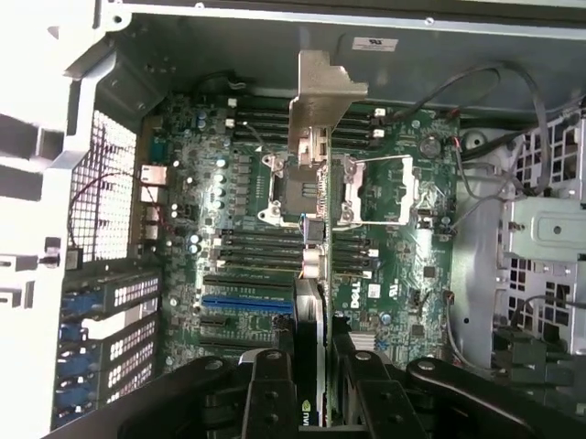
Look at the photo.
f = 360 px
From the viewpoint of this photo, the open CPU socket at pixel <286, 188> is 36 centimeters away.
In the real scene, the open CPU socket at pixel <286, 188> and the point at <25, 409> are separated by 26 centimeters, point to point.
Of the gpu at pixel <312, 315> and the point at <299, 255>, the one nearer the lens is the gpu at pixel <312, 315>.
